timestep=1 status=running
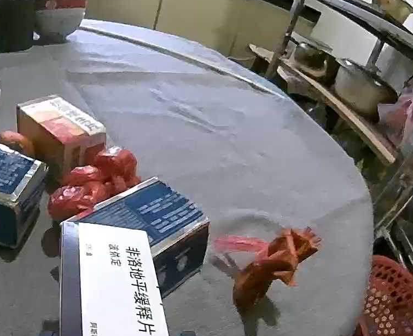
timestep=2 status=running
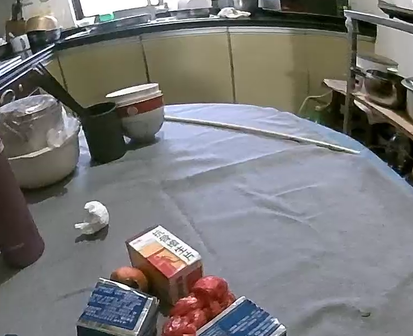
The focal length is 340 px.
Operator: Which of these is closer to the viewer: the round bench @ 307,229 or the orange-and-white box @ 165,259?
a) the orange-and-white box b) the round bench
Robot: a
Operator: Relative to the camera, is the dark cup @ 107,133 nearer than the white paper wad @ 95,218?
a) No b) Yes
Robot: a
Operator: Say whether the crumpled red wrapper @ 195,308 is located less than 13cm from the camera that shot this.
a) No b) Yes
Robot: a
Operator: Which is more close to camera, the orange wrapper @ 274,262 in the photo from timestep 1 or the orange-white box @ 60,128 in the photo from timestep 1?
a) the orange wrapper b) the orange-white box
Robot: a
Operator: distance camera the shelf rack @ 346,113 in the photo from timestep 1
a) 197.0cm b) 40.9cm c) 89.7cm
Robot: c
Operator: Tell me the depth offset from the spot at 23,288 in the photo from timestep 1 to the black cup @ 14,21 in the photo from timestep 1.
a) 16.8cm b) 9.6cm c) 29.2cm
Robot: c
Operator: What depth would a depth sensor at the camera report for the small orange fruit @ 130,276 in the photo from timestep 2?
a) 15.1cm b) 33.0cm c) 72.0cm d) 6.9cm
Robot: b
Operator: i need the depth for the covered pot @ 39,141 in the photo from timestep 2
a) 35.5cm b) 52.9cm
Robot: b
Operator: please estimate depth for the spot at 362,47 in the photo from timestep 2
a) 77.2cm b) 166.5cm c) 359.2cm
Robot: b
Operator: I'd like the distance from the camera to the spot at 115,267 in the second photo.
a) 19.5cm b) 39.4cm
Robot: b
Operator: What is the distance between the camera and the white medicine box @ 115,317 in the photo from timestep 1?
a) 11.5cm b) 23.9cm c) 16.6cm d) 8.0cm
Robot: a
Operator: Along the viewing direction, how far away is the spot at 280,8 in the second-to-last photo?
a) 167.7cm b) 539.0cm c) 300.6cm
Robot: a
